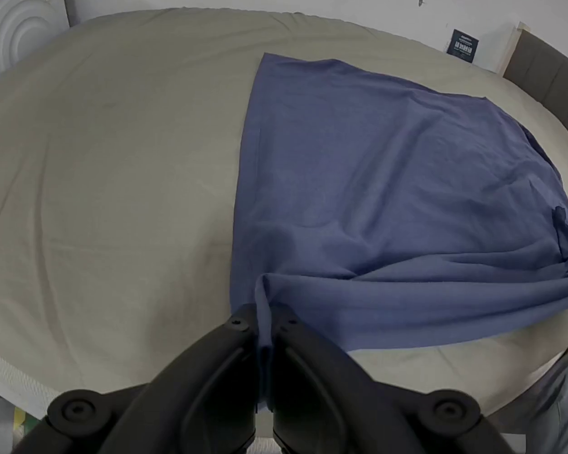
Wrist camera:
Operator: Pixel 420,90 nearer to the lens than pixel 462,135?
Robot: no
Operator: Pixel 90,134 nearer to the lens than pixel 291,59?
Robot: yes
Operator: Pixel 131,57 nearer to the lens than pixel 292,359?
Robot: no
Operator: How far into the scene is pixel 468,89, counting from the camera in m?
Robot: 0.504
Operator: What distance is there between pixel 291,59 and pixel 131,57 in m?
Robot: 0.311
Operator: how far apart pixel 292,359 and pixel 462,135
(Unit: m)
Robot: 0.405
